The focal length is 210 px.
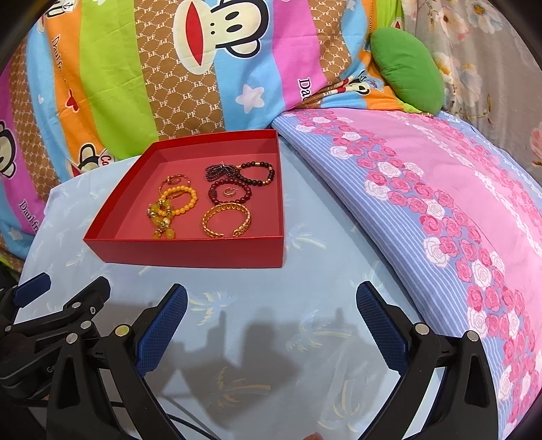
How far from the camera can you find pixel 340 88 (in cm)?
43.3

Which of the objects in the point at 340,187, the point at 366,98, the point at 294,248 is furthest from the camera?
the point at 366,98

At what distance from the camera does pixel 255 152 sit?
14.26 inches

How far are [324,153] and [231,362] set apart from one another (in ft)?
0.947

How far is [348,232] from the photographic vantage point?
0.238 metres

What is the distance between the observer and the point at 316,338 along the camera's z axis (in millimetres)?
160

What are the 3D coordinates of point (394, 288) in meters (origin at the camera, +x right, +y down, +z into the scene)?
(0.126, 0.062, 0.184)

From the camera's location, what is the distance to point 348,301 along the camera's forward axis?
0.181 m

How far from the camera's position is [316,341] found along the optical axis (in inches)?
6.22

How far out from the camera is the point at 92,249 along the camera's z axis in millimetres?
188

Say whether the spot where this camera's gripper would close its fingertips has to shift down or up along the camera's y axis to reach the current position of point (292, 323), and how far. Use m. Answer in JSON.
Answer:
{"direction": "down", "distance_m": 0.047}

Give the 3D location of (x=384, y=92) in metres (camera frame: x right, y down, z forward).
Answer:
(0.342, -0.408, 0.471)

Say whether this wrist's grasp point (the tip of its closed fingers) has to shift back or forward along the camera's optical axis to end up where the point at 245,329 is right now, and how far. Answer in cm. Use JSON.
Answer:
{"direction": "forward", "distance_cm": 3.8}

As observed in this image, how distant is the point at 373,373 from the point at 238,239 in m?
0.166

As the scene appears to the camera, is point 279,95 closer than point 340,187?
No

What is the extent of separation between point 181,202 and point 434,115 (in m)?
0.821

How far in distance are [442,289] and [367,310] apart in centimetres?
12.3

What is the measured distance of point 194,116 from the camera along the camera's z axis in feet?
1.125

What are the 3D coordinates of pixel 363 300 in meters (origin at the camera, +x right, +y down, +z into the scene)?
(0.047, 0.037, 0.096)

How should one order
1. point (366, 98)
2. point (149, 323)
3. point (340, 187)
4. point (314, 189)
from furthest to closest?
point (366, 98) > point (314, 189) > point (340, 187) > point (149, 323)

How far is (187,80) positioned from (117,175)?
240 millimetres

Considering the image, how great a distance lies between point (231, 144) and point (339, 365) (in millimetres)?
359

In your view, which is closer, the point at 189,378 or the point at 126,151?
the point at 189,378

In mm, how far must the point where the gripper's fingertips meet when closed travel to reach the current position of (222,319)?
79

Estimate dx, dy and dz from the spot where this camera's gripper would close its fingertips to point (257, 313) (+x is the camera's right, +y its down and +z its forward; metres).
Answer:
(-0.014, 0.041, 0.049)

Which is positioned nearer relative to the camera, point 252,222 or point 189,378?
point 189,378

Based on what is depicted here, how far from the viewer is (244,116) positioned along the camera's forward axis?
1.247ft
